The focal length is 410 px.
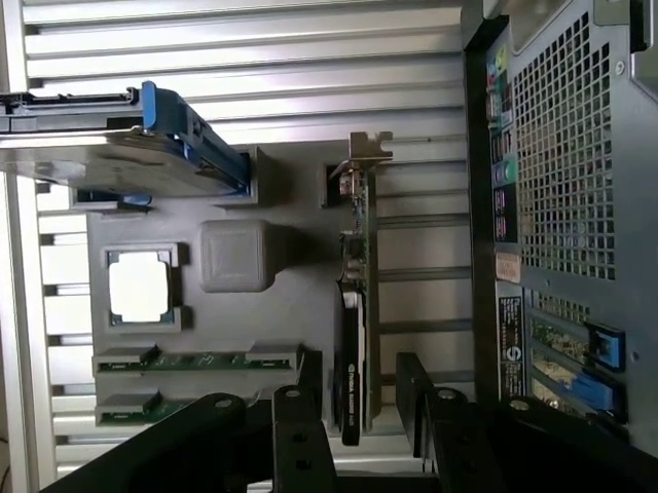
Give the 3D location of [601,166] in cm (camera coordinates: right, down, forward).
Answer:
(11.1, -3.4, 16.3)

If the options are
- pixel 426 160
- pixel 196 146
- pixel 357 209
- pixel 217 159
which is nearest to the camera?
pixel 196 146

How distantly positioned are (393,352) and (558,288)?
13.8cm

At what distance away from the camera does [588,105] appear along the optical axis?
169 mm

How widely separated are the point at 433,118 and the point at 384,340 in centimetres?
17.0

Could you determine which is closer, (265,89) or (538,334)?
(538,334)

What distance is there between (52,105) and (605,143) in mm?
212

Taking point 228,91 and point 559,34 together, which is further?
point 228,91

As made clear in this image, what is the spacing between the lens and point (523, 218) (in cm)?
23.5

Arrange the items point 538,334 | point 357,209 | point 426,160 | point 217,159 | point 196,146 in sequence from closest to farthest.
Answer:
point 196,146 < point 217,159 < point 357,209 < point 538,334 < point 426,160

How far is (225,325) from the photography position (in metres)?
0.30

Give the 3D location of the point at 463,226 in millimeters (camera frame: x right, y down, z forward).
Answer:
(100, -18, 300)

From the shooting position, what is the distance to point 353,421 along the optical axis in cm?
22.7

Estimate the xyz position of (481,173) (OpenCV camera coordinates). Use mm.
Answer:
(106, -54, 279)

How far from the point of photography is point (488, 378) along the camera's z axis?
0.29 m

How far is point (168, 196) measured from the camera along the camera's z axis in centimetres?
30.2

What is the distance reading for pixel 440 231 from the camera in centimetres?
30.1

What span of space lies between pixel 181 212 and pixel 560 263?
25.0 centimetres

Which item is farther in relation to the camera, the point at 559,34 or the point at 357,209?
the point at 357,209

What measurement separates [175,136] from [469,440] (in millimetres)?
139

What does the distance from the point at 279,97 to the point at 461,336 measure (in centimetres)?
22.6

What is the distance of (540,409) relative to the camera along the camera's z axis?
0.328 ft

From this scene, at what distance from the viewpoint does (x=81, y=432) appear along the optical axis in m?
0.32
